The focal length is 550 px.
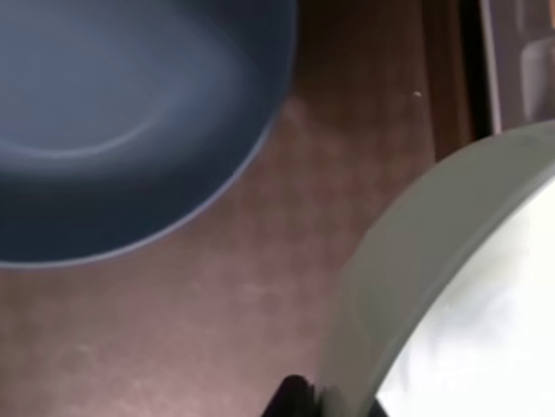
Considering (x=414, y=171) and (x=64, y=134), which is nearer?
(x=64, y=134)

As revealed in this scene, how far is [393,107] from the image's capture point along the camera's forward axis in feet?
0.945

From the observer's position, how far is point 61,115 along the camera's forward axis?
0.257 meters

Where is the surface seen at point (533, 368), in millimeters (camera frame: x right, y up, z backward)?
(58, -36, -119)

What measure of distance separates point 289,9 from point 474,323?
0.158 metres

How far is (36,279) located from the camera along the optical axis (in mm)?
263

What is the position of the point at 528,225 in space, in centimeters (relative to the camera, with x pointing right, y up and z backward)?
(5.0, -0.3, -10.6)

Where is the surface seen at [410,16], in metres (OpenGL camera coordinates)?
(0.071, 0.102, -0.285)

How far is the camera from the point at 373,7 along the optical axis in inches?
11.07

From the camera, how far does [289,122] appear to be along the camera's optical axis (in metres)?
0.279

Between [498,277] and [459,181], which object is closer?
[459,181]

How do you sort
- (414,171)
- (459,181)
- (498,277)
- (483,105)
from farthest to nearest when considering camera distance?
(414,171) → (483,105) → (498,277) → (459,181)

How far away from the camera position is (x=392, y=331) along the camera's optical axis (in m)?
0.066

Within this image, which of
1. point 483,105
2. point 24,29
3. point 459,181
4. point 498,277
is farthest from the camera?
point 483,105

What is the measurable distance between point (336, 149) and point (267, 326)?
3.89 inches

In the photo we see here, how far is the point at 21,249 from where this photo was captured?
0.723ft

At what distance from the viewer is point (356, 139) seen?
11.26 inches

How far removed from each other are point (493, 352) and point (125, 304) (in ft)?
0.647

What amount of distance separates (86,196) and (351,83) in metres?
0.141

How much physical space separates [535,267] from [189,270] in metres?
0.192

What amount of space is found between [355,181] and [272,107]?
0.257 ft

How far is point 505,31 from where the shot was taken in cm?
24.9
